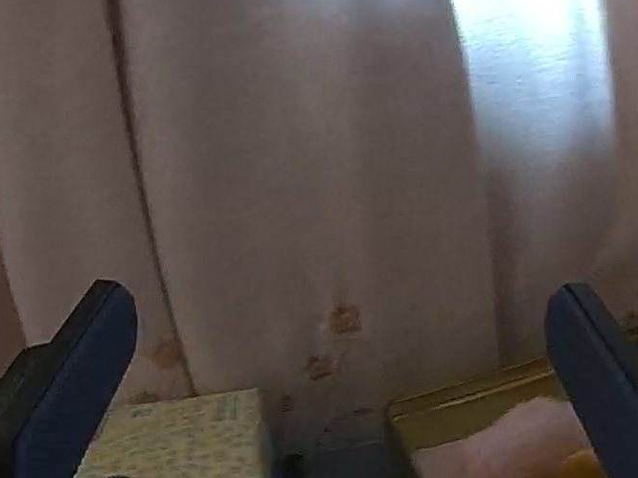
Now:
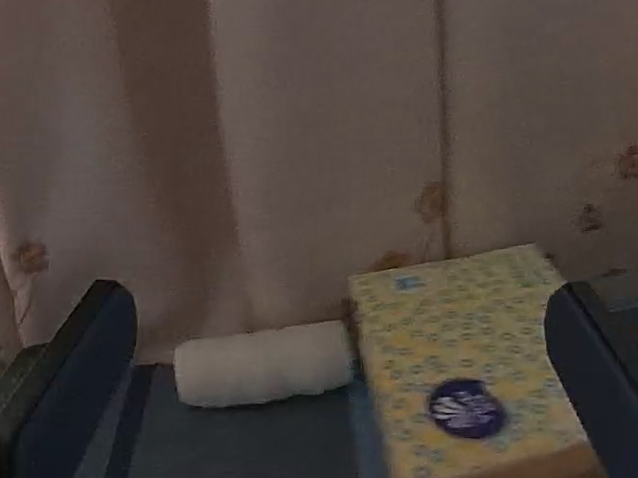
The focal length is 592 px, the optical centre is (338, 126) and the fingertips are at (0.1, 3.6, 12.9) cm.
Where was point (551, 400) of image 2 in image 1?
out of view
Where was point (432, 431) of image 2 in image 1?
out of view
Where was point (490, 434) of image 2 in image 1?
out of view
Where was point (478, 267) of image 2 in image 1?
[195, 404]
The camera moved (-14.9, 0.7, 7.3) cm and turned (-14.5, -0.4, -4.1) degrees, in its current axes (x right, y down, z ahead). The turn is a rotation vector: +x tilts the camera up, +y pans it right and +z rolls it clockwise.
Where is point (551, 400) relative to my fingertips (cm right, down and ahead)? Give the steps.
Match in image 1: out of view, so can't triangulate
Estimated depth ~ 16.7 cm
Right of the camera ~ 6.9 cm
Down from the camera ~ 8.8 cm
From the fingertips = (right, down, depth) - fingertips = (6.9, 8.8, 16.7) - (0.1, 3.6, 12.9) = (6.8, 5.2, 3.8) cm
Is that point where the fingertips would close? no
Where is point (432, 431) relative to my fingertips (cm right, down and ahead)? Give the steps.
Match in image 1: out of view, so can't triangulate
Estimated depth ~ 16.4 cm
Right of the camera ~ 2.9 cm
Down from the camera ~ 9.4 cm
From the fingertips = (right, down, depth) - fingertips = (2.9, 9.4, 16.4) - (0.1, 3.6, 12.9) = (2.8, 5.8, 3.5) cm
Is that point where the fingertips would close? no
